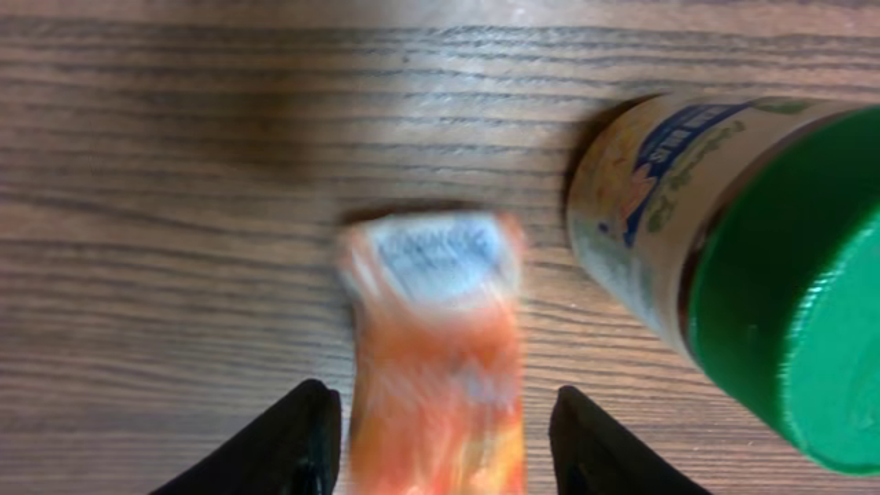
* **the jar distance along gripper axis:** 6 mm
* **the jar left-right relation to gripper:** right
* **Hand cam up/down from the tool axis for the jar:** up
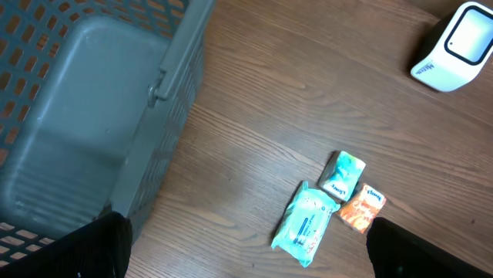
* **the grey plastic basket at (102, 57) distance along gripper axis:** 370 mm
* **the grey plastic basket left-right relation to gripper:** left
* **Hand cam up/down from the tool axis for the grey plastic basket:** up
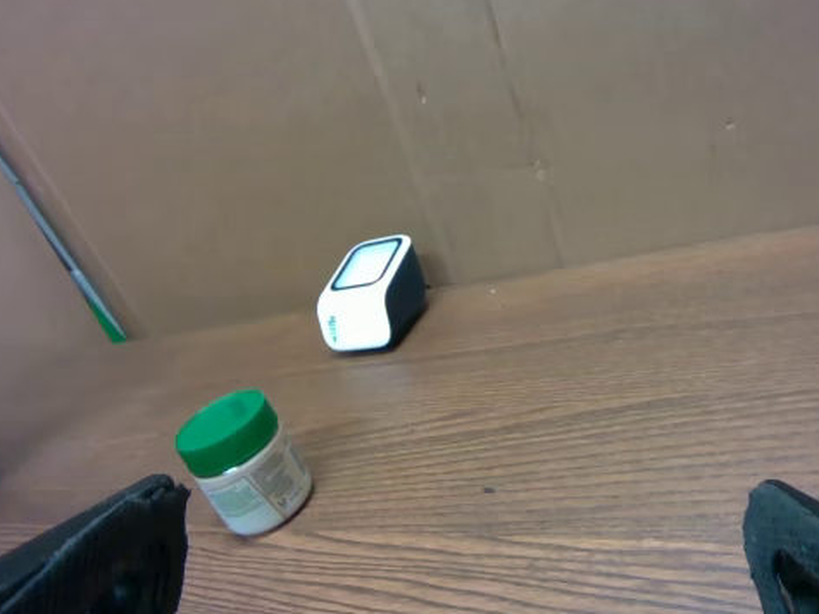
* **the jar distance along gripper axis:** 220 mm
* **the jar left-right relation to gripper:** left
